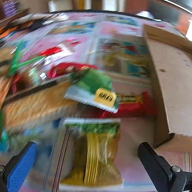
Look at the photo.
### I'm curious how wide the yellow label at pixel (x=106, y=98) is.
[A] 13 cm
[B] 4 cm
[C] 7 cm
[D] 2 cm
D

### Which one is less deep in the scene, the cardboard tray at pixel (x=188, y=90) or the yellow label at pixel (x=106, y=98)?
[A] the cardboard tray
[B] the yellow label
B

